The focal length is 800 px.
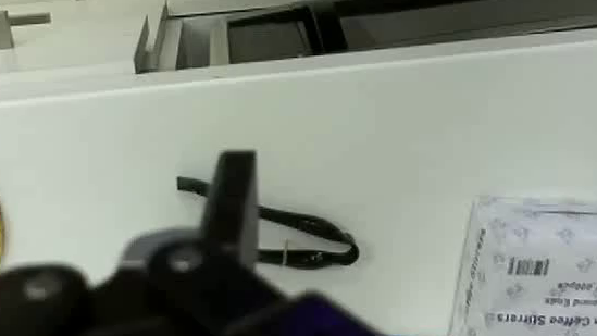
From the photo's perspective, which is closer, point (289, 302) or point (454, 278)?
point (289, 302)

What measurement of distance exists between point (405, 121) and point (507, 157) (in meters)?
0.10

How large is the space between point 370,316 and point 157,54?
32.3 cm

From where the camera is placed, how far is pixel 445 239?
714 millimetres

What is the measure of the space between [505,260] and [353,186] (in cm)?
13.6

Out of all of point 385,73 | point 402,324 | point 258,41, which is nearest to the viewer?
point 385,73

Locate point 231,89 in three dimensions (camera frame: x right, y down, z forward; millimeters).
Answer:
(-53, -62, 627)

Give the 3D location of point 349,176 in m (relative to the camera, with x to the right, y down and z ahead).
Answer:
(0.043, 0.007, 0.674)

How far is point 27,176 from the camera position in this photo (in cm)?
62.8

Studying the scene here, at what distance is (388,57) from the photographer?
2.142ft

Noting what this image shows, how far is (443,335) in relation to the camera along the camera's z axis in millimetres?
755

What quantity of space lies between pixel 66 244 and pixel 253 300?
58.4 cm

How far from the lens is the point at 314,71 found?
63.5cm

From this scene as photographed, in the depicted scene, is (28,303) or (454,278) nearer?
(28,303)

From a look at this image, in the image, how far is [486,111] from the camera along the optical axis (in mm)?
665

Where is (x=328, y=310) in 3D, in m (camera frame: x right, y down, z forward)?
(0.004, 0.017, 0.099)

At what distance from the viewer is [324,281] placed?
2.339ft

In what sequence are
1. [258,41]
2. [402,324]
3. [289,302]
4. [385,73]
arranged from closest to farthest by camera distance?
[289,302]
[385,73]
[402,324]
[258,41]

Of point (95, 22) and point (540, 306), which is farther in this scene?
point (95, 22)

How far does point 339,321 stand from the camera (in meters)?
0.10

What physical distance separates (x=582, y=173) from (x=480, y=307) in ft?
0.49

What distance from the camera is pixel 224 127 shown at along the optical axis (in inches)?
25.16

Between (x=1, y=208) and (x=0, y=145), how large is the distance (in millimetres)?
54
